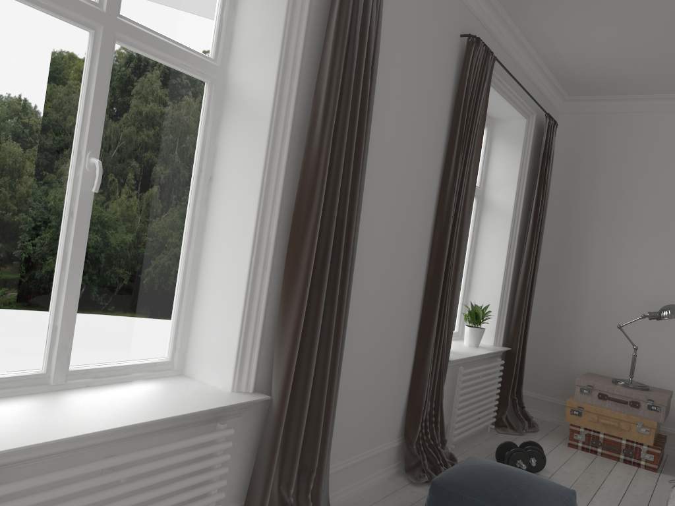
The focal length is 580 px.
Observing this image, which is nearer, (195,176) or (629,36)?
(195,176)

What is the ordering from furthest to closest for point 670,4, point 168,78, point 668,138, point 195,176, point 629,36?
point 668,138 > point 629,36 > point 670,4 > point 195,176 > point 168,78

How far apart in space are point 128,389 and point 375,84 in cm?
164

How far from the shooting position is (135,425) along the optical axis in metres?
1.80

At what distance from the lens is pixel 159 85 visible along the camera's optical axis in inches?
88.4

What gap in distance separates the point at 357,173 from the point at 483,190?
2825 mm

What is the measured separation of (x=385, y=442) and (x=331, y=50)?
7.26 ft

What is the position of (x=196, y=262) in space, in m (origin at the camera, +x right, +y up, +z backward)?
(-0.59, -0.04, -2.47)

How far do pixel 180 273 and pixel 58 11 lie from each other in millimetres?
1057

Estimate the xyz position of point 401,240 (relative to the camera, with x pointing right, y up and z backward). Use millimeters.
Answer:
(356, 68, -3267)

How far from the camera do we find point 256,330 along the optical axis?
235cm

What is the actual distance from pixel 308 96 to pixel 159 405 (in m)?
1.34

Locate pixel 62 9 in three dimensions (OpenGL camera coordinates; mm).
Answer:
(-880, 779, -1870)

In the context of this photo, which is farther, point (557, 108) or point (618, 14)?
point (557, 108)

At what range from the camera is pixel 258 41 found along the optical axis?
93.6 inches

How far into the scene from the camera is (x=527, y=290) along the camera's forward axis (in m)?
5.05

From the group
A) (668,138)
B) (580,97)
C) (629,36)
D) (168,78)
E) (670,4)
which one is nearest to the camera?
(168,78)

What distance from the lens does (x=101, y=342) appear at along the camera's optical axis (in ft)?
7.14

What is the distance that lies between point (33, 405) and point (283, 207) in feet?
3.73

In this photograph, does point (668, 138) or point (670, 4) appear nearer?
point (670, 4)

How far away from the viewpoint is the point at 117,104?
83.0 inches

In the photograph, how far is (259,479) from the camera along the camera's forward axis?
2.30 meters

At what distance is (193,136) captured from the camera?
241 centimetres
